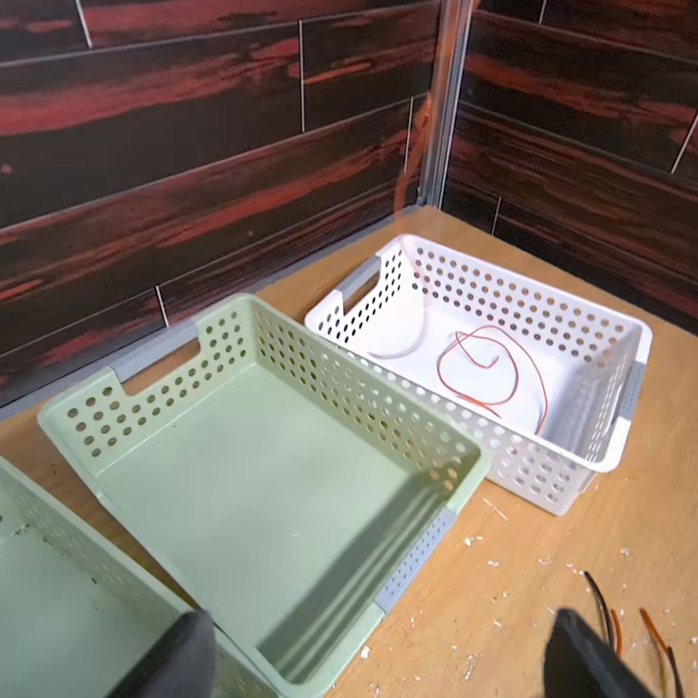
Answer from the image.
What is the lateral distance, with direction, from the gripper tips to the outer green basket at [285, 478]? Answer in metres. Just the number. Use signs: + is right.
-0.076
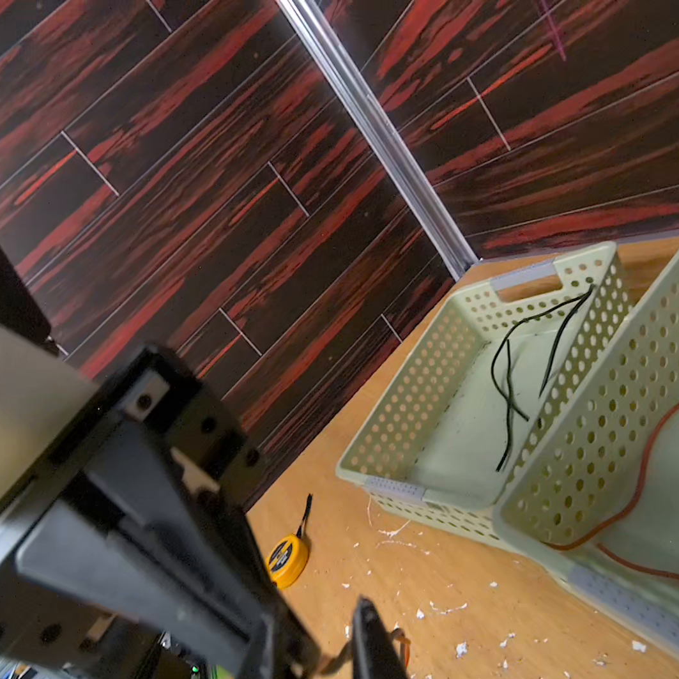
What is the lateral distance, with direction, from the gripper tips to the white perforated plastic basket at [423, 453]? Answer in metres. Just the number. Count right as positive.
0.135
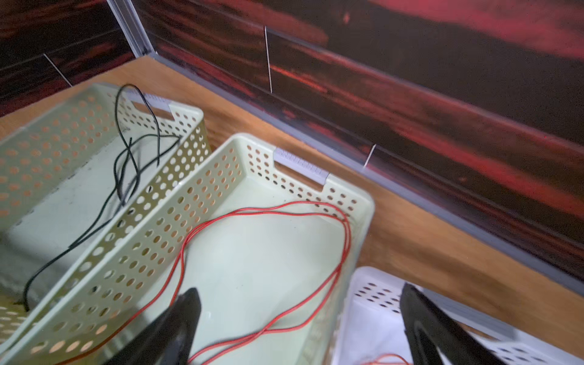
What is the lateral distance, with direction, from the gripper tips to the white perforated plastic basket at [59, 154]? Answer in metres. Just the number. Use signs: + is right.
-0.358
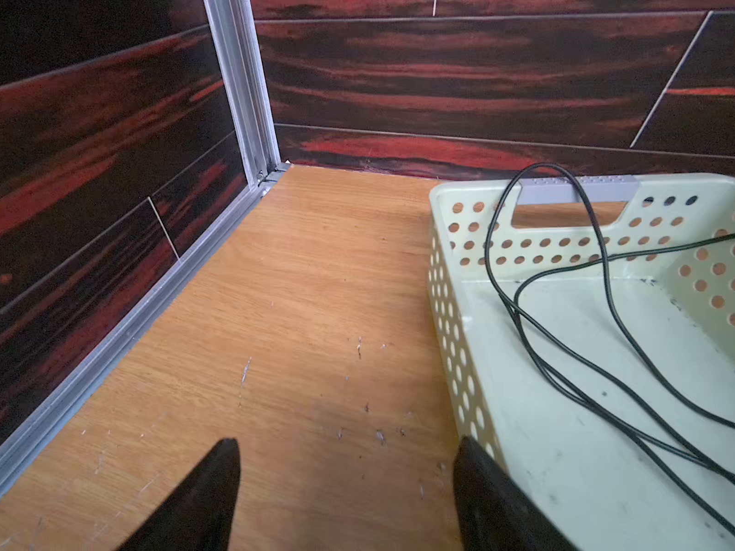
What is the lateral distance, with direction, from the gripper tips to the white perforated plastic basket at [692, 297]? Answer in metres. Just the number. Positive means right.
0.263
